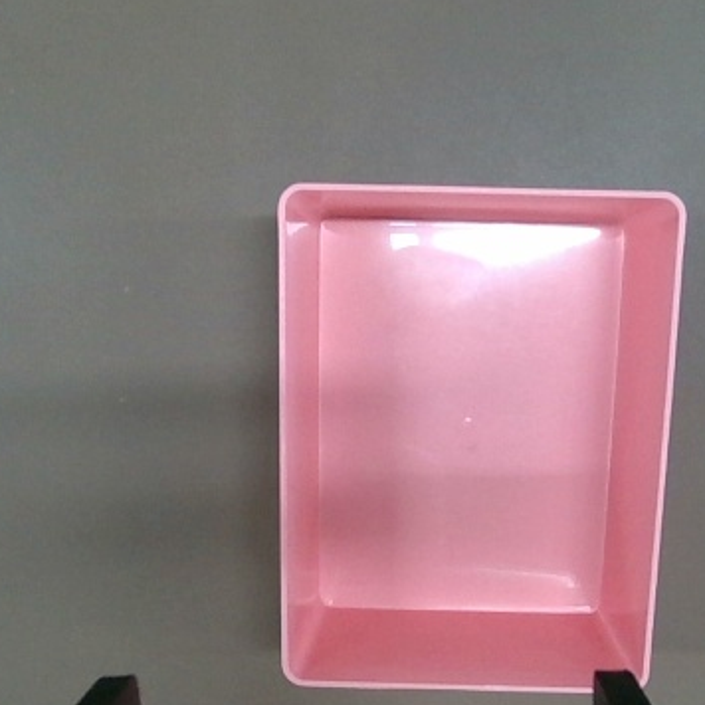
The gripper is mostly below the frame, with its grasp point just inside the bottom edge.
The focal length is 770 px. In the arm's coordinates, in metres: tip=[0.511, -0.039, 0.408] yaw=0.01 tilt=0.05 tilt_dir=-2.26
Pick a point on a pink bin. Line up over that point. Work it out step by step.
Pink bin: at (478, 335)
Spot straight below the gripper: (417, 400)
Gap right in the picture ≈ 0.044 m
Gap up in the picture ≈ 0.048 m
Picture right, in the arm's axes = (cos(yaw), sin(yaw)) = (cos(0.01), sin(0.01)) = (1.000, 0.010)
Picture up, in the arm's axes = (-sin(yaw), cos(yaw)) = (-0.010, 1.000)
Move = gap right · picture right + gap up · picture up = 0.044 · (1.000, 0.010) + 0.048 · (-0.010, 1.000) = (0.044, 0.048) m
New position = tip + move = (0.511, -0.039) + (0.044, 0.048) = (0.555, 0.009) m
Length of the move = √(0.044² + 0.048²) = 0.065 m
Lined up to begin with (within 0.02 m)? 0.065 ≥ 0.02, so no
